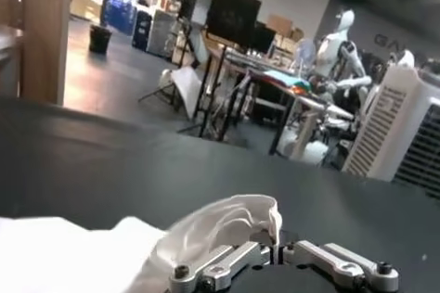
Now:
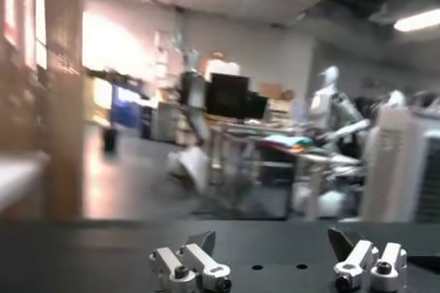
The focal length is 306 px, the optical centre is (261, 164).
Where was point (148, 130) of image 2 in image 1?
[144, 40]
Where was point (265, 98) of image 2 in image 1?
[273, 32]
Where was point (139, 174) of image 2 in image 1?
[127, 85]
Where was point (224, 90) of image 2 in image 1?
[231, 10]
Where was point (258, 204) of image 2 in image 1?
[245, 139]
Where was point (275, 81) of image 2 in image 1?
[286, 16]
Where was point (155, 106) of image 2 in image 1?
[152, 13]
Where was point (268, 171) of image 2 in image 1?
[259, 109]
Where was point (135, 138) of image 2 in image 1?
[127, 45]
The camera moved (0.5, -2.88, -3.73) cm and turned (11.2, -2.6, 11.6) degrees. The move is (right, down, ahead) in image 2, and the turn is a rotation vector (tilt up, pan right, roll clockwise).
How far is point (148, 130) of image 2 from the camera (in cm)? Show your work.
In image 1: (144, 40)
Lens distortion: small
Corrected for the turn = (144, 40) rotated by (-11.2, 2.6, -11.6) degrees = (150, 129)
Parallax in x = 150 - 148 = 2 px, too small to triangulate
Estimated depth ~ 645.8 cm
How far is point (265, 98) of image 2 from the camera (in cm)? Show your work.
In image 1: (273, 32)
Lens distortion: small
Corrected for the turn = (273, 32) rotated by (-11.2, 2.6, -11.6) degrees = (266, 97)
Parallax in x = 266 - 265 = 1 px, too small to triangulate
Estimated depth ~ 435.1 cm
